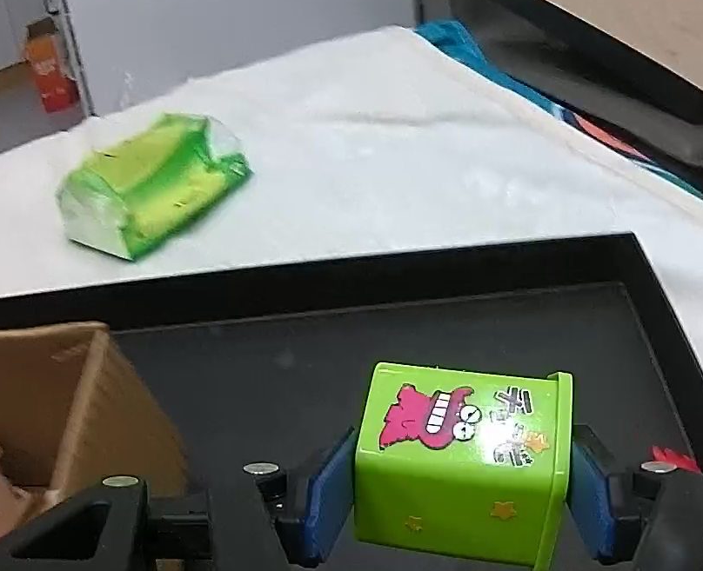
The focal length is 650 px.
Estimate how far pixel (x=111, y=288) lies from pixel (x=31, y=136) in the physical scene. Answer in a sentence.
=> As the crow flies, pixel (x=31, y=136) to pixel (x=111, y=288) is 172.5cm.
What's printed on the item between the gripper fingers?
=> It has a pink cartoon monster face with big teeth, some dark lettering and small orange stars.
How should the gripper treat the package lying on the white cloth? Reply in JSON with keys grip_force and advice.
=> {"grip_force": "low", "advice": "Grip it gently across its narrow sides, since the wrapping looks thin and could crumple or tear."}
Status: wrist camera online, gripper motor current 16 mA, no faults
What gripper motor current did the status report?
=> The gripper motor current was reported as 16 mA.
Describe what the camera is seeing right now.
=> A gripper with blue pads is holding a bright green plastic container over a black tray, with a cardboard box to the left and a green and yellow package on a white cloth behind.
What's the distance to the black tray at (x=652, y=308) from the camera position? Answer in a sentence.
=> The range from the camera to the black tray at (x=652, y=308) is 28.1cm.
